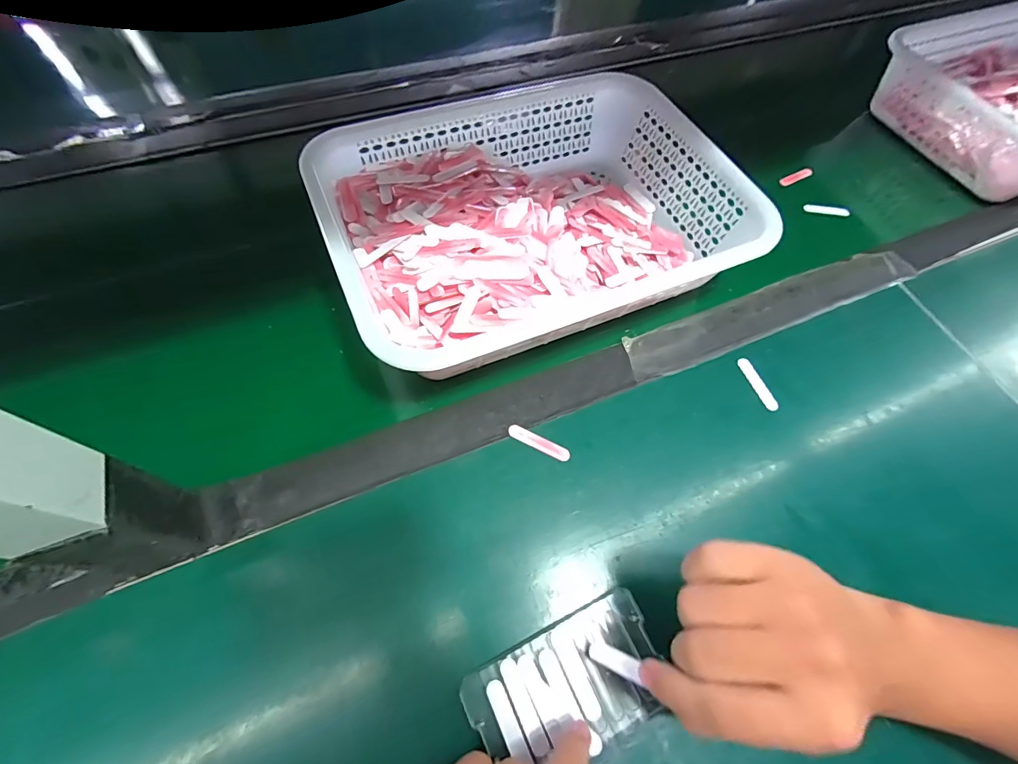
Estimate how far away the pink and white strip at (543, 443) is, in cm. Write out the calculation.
Endpoints: (508, 428), (570, 458)
Physical span ≈ 5.4 cm
Span in the image = √((570 − 508)² + (458 − 428)²) = 69 px
Focal length ≈ 430 px
Depth = focal length × physical span ÷ span in the image = 430 × 5.4 ÷ 69 = 33.7 cm
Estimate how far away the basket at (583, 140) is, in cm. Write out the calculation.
Endpoints: (354, 326), (753, 182)
Physical span ≈ 39.4 cm
Span in the image = √((753 − 354)² + (326 − 182)²) = 424 px
Depth = focal length × physical span ÷ span in the image = 430 × 39.4 ÷ 424 = 40.0 cm
